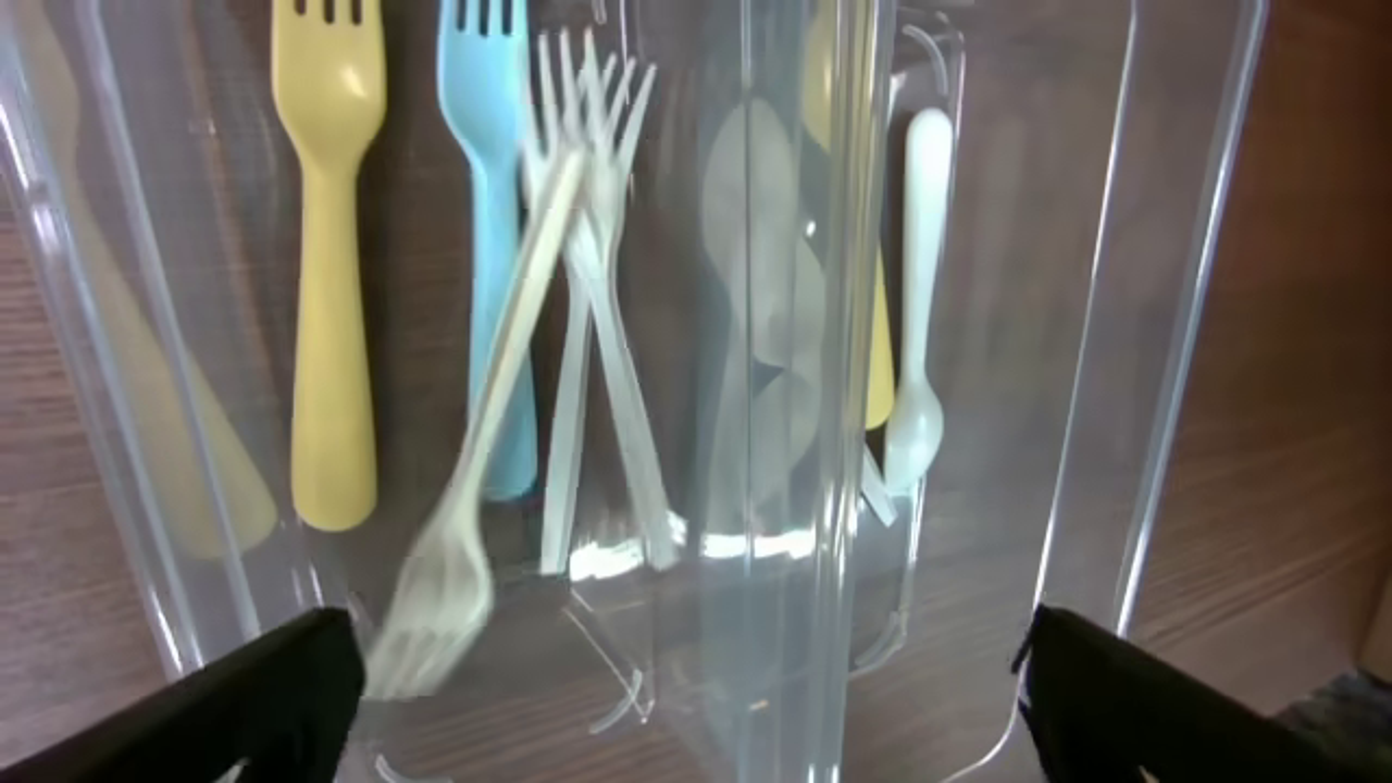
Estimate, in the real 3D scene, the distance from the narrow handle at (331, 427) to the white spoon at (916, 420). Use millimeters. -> My estimate is 226mm.
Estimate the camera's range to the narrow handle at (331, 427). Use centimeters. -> Roughly 19.8cm from the viewpoint.
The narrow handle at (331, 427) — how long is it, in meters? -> 0.102m.
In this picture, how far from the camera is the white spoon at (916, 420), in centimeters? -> It's 30.6cm away.
